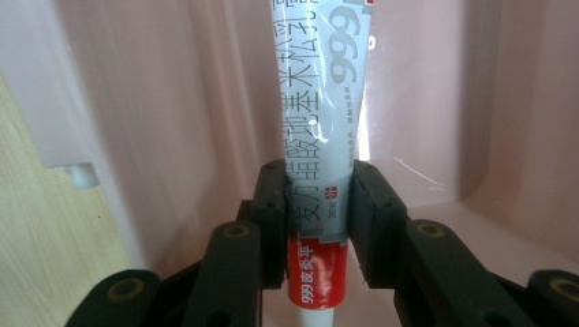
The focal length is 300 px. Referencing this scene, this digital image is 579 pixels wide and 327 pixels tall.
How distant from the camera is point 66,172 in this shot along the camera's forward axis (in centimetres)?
18.1

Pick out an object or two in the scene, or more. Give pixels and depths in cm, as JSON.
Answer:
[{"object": "grey-and-red ointment tube", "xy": [321, 102], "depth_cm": 8.0}]

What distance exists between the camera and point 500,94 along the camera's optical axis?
0.163 meters

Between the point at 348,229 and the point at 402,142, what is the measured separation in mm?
106

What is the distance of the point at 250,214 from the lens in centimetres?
7.9

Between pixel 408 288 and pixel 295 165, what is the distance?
42 millimetres

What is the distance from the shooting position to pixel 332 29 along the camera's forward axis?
7.4 cm

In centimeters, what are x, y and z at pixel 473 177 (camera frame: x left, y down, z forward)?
(-11.6, 0.9, 18.6)

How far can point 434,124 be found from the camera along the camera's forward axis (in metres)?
0.177

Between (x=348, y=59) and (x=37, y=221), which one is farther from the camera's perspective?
(x=37, y=221)

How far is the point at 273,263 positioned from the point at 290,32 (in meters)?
0.059

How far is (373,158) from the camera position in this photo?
184mm

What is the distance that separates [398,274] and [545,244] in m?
0.111

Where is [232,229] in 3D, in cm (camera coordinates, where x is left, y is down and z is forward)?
(1.3, 1.5, 7.0)

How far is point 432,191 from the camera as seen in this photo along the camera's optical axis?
0.193 meters

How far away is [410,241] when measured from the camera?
65 mm

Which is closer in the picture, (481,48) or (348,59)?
(348,59)

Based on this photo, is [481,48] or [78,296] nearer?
[481,48]
